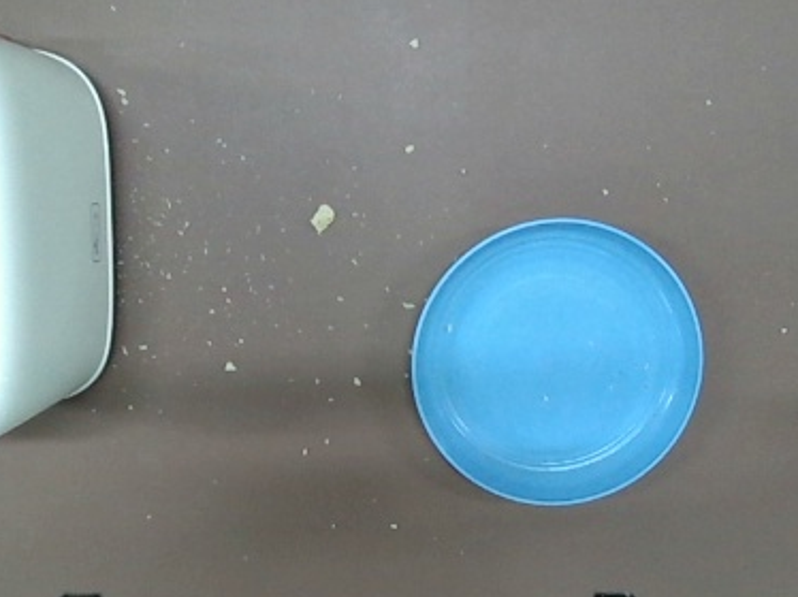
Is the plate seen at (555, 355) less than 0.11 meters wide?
no
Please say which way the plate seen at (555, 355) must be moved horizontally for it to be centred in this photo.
left
